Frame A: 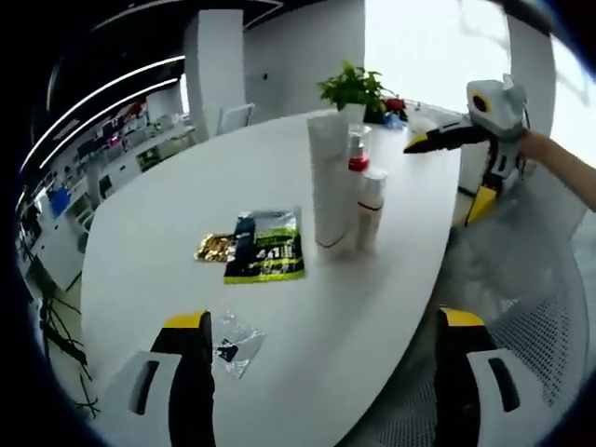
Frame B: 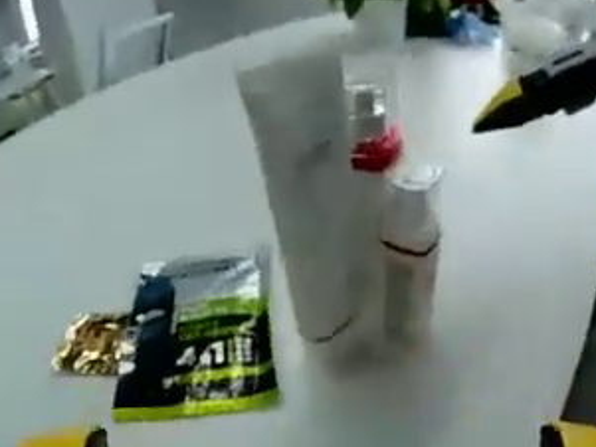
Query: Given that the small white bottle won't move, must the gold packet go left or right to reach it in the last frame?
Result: Right.
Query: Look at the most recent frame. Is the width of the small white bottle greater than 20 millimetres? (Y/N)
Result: Y.
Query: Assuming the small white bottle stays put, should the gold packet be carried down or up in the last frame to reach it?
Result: Up.
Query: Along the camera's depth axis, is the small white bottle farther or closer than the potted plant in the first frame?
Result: Closer.
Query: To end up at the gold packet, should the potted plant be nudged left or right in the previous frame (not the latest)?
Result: Left.
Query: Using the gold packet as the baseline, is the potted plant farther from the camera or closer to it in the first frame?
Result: Farther.
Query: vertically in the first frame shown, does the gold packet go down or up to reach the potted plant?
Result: Up.
